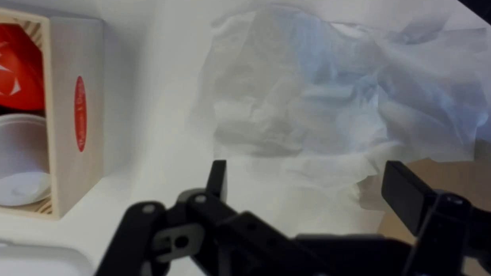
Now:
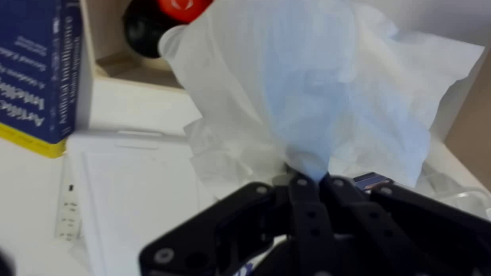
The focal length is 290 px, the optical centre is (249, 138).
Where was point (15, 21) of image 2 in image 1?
out of view
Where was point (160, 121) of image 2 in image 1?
[0, 227]
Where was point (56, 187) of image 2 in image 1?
out of view
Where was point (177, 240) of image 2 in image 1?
on the gripper
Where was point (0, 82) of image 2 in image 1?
out of view
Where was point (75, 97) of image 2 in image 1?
out of view
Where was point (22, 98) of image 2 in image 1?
out of view
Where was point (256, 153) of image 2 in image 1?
out of view
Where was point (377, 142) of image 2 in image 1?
out of view
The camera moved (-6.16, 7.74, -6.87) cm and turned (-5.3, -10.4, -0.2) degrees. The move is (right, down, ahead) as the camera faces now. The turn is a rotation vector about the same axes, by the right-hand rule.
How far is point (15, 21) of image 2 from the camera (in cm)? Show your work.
Match in image 1: out of view, so can't triangulate
Estimated depth ≈ 30.4 cm
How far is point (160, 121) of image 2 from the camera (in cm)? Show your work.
Match in image 1: (0, 227)
Lens distortion: small
With the camera's turn undone = (0, 227) rotated by (5.3, 10.4, 0.2) degrees = (84, 189)
Parallax in x = 84 - 160 = -76 px
Pixels from centre = 84 - 249 = -165 px
Depth = (focal length × move right - pixels from centre × move ahead) / parallax = (290 × (-6.16) - (-165) × (-6.87)) / (-76) = (-1786.4 - 1133.55) / (-76) = -2919.95 / (-76) = 38.4 cm
